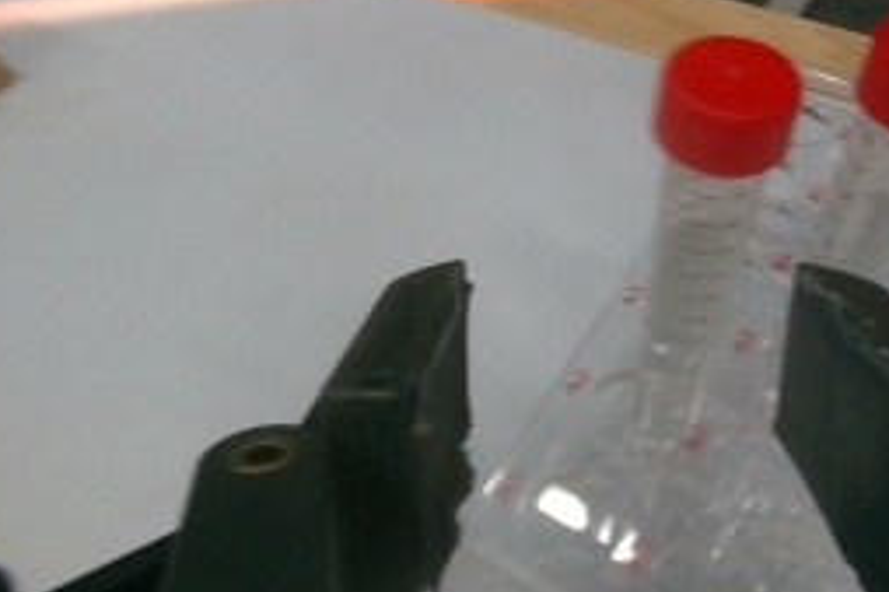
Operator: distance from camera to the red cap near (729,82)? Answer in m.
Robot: That's 0.108 metres.
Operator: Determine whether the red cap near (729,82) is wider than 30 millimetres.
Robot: no
